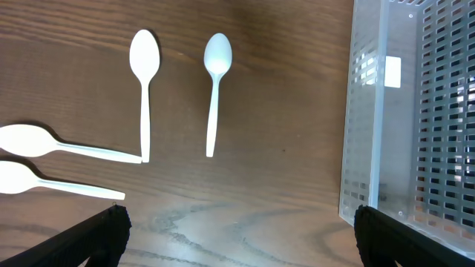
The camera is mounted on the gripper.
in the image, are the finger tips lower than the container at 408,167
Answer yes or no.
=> yes
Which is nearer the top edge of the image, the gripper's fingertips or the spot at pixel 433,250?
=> the gripper's fingertips
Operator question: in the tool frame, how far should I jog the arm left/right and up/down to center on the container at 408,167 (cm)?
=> right by 24.2 / down by 12.1
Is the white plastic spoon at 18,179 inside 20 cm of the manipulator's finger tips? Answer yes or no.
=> no
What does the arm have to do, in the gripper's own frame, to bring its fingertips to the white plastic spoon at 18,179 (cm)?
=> left by 26.7 / down by 10.4 / forward by 16.4
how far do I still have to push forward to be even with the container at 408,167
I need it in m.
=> 0.216
